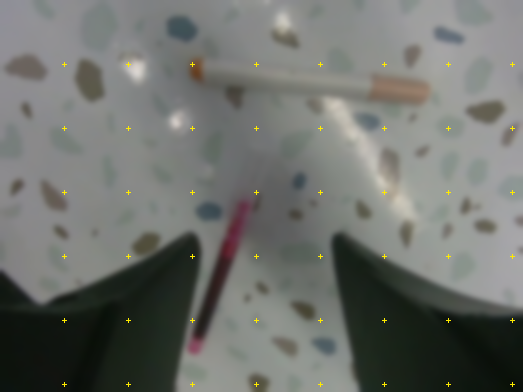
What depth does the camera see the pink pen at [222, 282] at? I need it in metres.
0.205 meters
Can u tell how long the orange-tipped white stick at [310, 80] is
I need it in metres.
0.126 meters
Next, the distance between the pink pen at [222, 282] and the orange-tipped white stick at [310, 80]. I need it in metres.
0.131 meters
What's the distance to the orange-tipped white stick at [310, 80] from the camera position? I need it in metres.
0.166 meters
